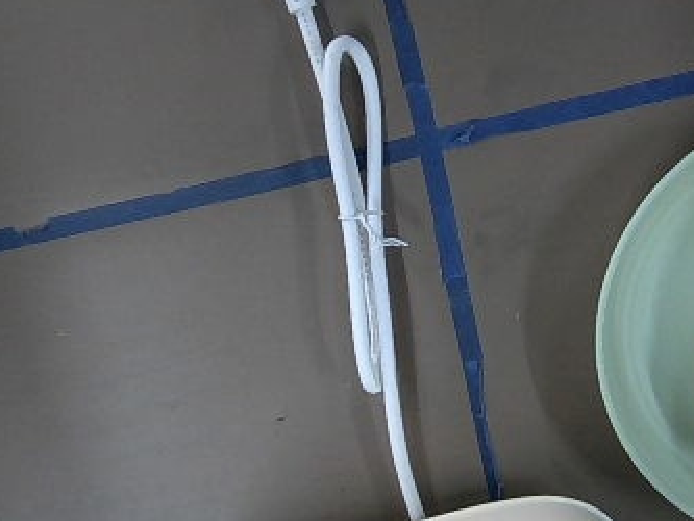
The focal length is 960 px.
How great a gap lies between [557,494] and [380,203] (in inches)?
6.34

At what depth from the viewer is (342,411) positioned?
44.5cm

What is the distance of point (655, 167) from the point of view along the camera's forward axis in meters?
0.423

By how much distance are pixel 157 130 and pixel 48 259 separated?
77 mm

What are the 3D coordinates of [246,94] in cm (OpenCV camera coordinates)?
(-4.4, -7.3, 42.8)

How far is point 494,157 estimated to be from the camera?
426 mm

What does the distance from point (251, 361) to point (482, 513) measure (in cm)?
12.5

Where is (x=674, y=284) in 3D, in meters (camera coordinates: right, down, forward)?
(0.147, 0.011, 0.425)

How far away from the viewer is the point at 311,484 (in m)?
0.451

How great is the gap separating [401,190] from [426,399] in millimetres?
97

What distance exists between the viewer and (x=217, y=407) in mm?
448

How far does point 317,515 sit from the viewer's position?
1.484ft

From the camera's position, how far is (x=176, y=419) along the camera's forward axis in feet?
1.477

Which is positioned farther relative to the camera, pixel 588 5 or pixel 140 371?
pixel 140 371

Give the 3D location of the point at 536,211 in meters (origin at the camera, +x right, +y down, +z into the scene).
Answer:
(0.085, -0.022, 0.429)

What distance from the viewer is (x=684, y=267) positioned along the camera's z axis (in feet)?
1.389

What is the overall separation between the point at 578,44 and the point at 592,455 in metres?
0.187

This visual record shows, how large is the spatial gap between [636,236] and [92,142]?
242 millimetres

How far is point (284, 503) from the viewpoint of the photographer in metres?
0.453

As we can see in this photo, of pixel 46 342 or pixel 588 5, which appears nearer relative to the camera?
pixel 588 5
